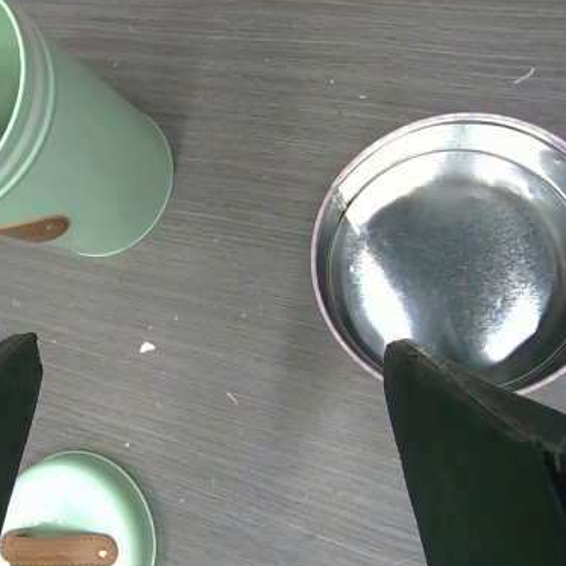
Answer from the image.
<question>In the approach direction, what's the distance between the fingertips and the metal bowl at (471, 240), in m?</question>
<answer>Roughly 0.141 metres.</answer>
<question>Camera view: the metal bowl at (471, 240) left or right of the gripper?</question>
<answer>Right.</answer>
